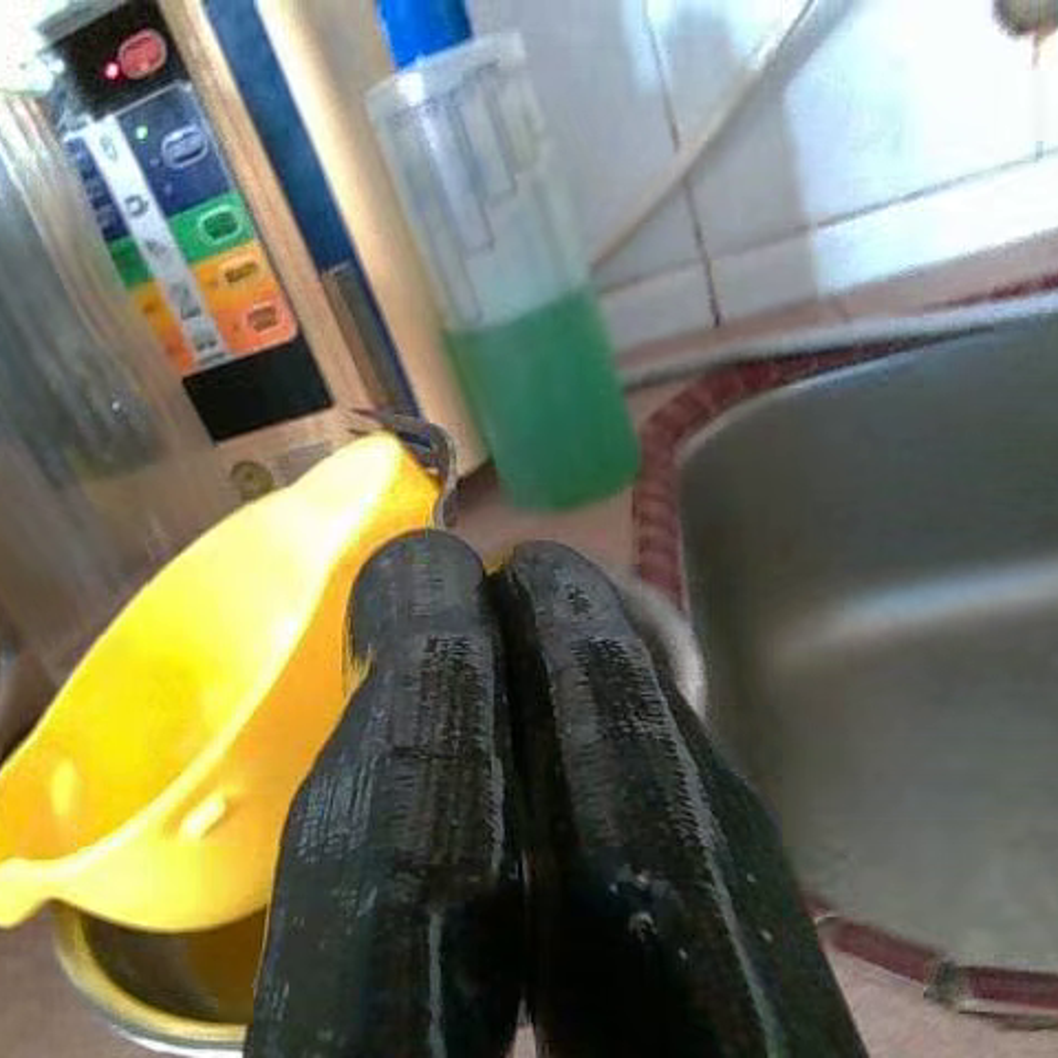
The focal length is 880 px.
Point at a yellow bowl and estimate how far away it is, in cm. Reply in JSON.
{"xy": [201, 761], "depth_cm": 15.6}
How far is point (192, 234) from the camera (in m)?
0.335
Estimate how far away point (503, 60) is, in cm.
29.5
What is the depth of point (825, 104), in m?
0.425
